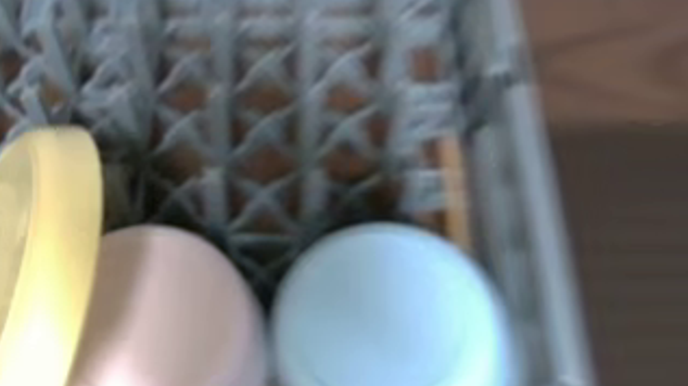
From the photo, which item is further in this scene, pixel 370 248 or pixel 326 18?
pixel 326 18

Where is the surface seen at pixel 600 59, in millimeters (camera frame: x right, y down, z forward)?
(177, -94, 541)

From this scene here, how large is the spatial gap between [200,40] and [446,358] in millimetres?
304

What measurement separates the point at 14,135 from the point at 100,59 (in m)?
0.084

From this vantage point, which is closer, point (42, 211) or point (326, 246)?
point (42, 211)

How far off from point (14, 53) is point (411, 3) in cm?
28.8

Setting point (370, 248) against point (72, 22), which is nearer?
point (370, 248)

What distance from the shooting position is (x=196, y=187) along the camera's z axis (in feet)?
1.428

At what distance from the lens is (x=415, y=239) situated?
1.105 ft

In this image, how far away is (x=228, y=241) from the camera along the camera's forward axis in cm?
42.2

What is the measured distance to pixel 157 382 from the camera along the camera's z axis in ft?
0.982

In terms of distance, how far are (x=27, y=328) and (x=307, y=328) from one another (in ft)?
0.418

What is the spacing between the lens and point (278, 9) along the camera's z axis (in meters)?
0.520

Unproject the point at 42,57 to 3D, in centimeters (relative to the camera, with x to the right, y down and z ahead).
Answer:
(-21.0, -9.5, 46.6)

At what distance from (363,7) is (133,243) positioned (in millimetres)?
272

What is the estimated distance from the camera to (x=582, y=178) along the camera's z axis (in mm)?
488

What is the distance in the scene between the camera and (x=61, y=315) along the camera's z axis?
0.782 ft

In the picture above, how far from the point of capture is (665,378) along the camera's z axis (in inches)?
16.81

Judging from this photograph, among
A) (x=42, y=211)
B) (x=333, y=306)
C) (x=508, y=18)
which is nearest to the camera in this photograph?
(x=42, y=211)

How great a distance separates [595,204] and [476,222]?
94mm

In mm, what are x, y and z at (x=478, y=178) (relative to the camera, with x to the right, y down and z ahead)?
(75, -8, 432)

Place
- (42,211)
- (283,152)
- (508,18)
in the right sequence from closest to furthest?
(42,211), (508,18), (283,152)

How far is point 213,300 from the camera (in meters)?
0.322
